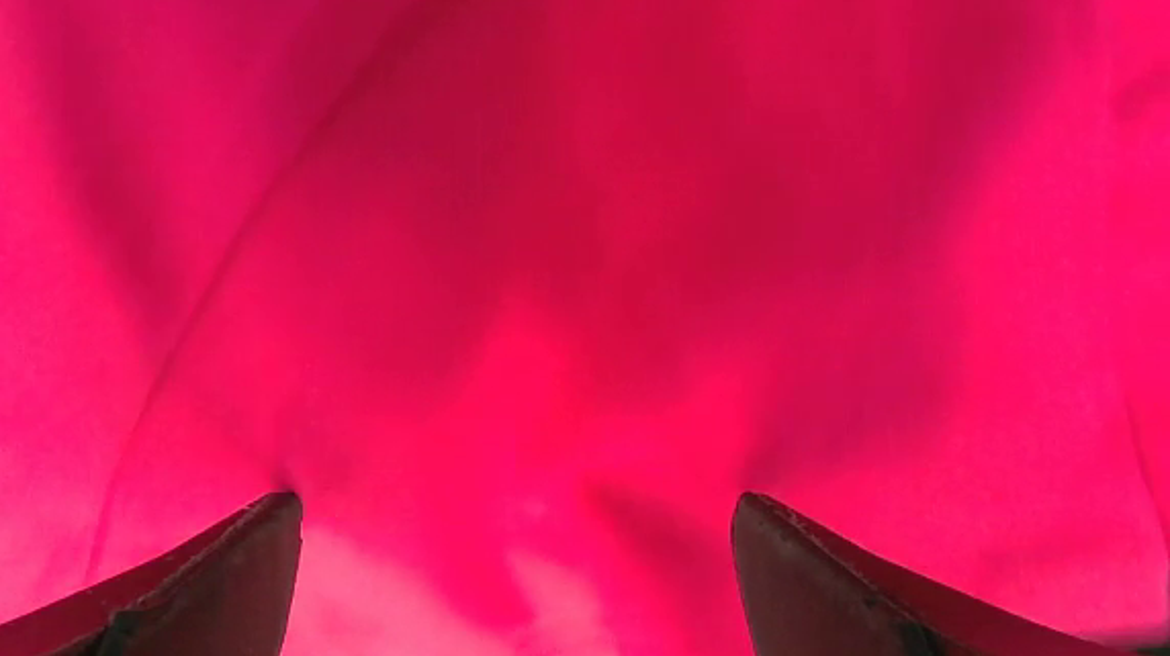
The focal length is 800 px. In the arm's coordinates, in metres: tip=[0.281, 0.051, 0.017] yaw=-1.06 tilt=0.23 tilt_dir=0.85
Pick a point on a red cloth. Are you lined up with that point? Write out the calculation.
Red cloth: at (522, 238)
Spot straight below the gripper: (518, 475)
Offset right in the picture: about 0.001 m
Offset up in the picture: about 0.050 m
Picture right, in the arm's axes = (cos(yaw), sin(yaw)) = (cos(-1.06), sin(-1.06)) = (0.489, -0.872)
Picture up, in the arm's axes = (-sin(yaw), cos(yaw)) = (0.872, 0.489)
Move = offset right * picture right + offset up * picture up = 0.001 * (0.489, -0.872) + 0.050 * (0.872, 0.489) = (0.044, 0.024) m
Target = tip + move = (0.281, 0.051) + (0.044, 0.024) = (0.325, 0.075) m
Distance to move = sqrt(0.044^2 + 0.024^2) = 0.050 m
Lined up (within 0.02 m)? 0.050 >= 0.02, so no
